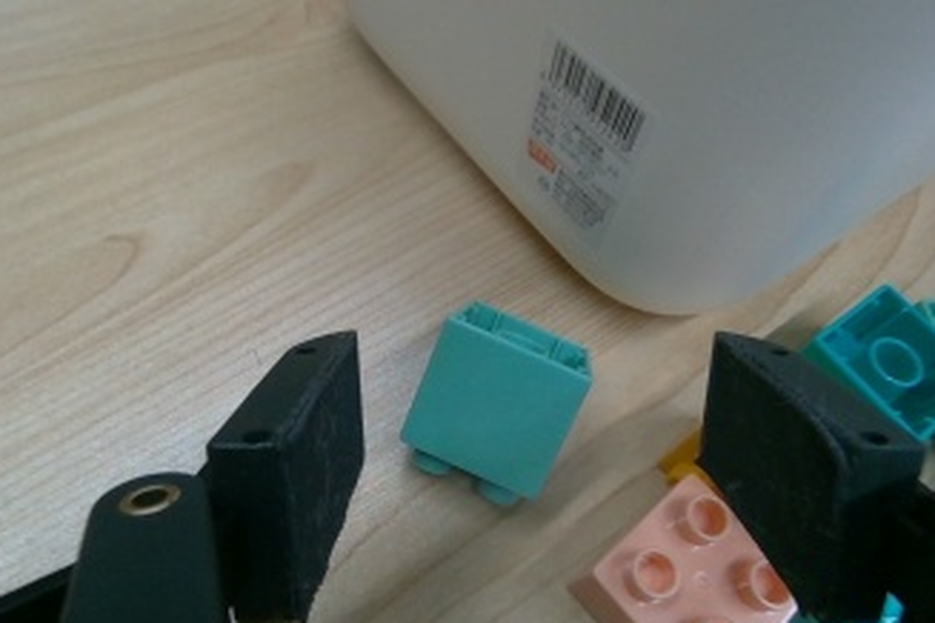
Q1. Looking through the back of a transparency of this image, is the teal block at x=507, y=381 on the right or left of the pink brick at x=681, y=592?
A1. right

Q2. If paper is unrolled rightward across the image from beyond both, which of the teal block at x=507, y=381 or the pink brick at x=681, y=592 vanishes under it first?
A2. the teal block

